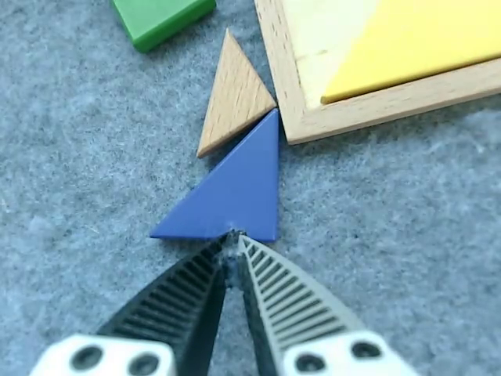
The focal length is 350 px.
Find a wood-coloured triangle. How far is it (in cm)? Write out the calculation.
Pixel: (236, 95)
Opposite edges: (211, 92), (274, 107)
Size in pixels = sqrt((274 - 211)**2 + (107 - 92)**2) = 65 px
Physical size ~ 2.3 cm
Distance from the camera = focal length * physical size / size in pixels = 350 * 2.3 / 65 = 12.4 cm
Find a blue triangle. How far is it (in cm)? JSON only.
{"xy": [236, 189], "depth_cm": 12.2}
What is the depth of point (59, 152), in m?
0.14
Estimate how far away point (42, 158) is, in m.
0.14
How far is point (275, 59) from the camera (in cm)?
12.3
